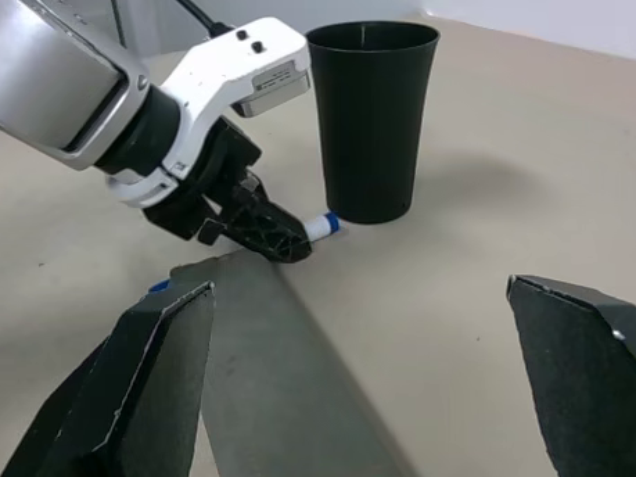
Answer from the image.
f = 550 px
> The point at column 624, row 344 or the point at column 209, row 151: which one is nearer the camera? Use a full sentence.
Of the point at column 624, row 344 and the point at column 209, row 151, the lower depth value goes to the point at column 624, row 344.
> Depth comparison between the point at column 597, row 318 and the point at column 43, row 33: which is farther? Use a full sentence.
From the camera's viewpoint, the farther of the point at column 597, row 318 and the point at column 43, row 33 is the point at column 43, row 33.
> Of the point at column 257, row 35 and the point at column 362, row 474, which sits deeper in the scene? Use a full sentence.
Given the point at column 257, row 35 and the point at column 362, row 474, the farther one from the lens is the point at column 257, row 35.
> Please report the distance between the lens and the point at column 510, row 190. Use m. Use a full sentence.
The picture puts the point at column 510, row 190 at a depth of 0.384 metres.
